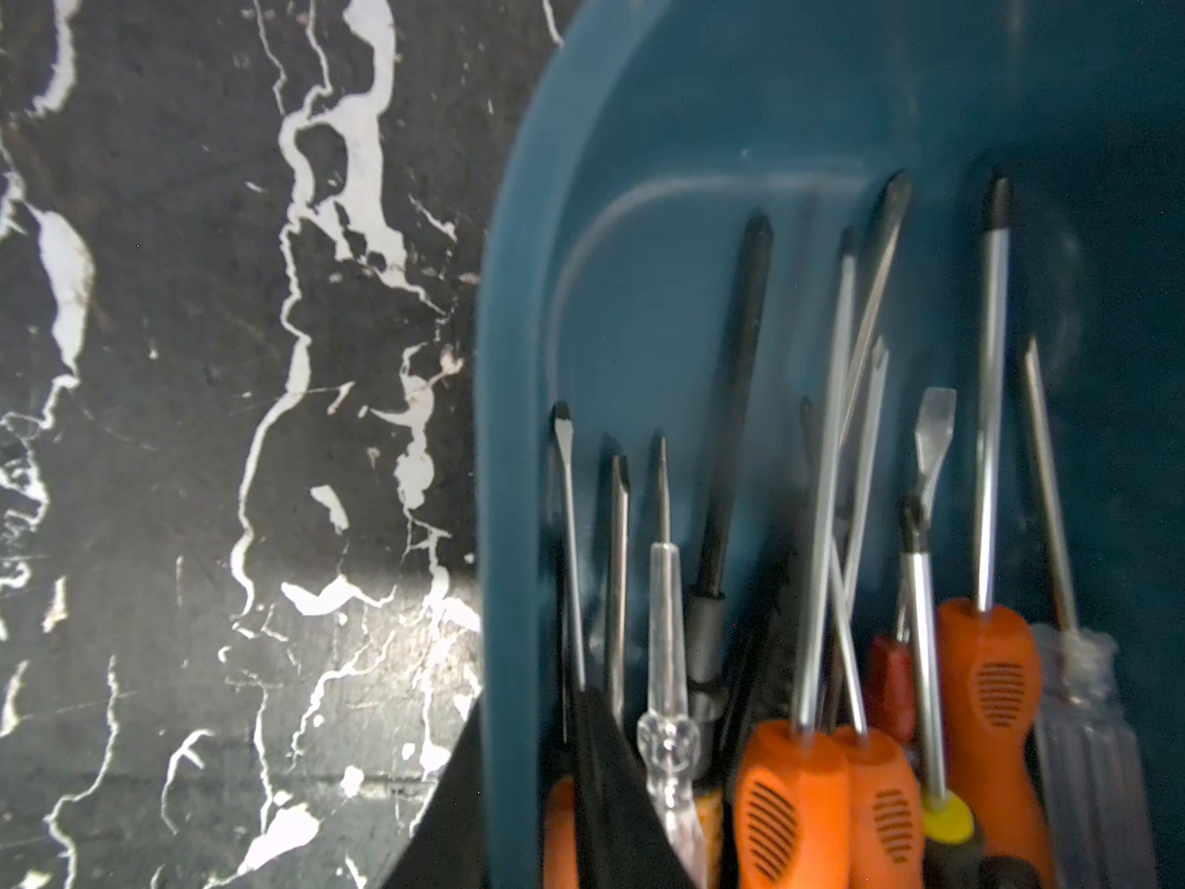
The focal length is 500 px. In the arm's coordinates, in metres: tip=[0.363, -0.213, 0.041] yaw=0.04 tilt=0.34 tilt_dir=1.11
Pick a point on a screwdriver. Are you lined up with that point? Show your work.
Screwdriver: at (989, 664)
Spot straight below the gripper: (530, 629)
Error right in the picture ≈ 0.096 m
Error up in the picture ≈ 0.001 m
Picture right, in the arm's axes = (cos(yaw), sin(yaw)) = (cos(0.04), sin(0.04)) = (0.999, 0.040)
Picture up, in the arm's axes = (-sin(yaw), cos(yaw)) = (-0.040, 0.999)
Move = error right × picture right + error up × picture up = 0.096 × (0.999, 0.040) + 0.001 × (-0.040, 0.999) = (0.096, 0.005) m
New position = tip + move = (0.363, -0.213) + (0.096, 0.005) = (0.459, -0.208) m
Distance to move = √(0.096² + 0.005²) = 0.096 m
Lined up (within 0.02 m)? 0.096 ≥ 0.02, so no
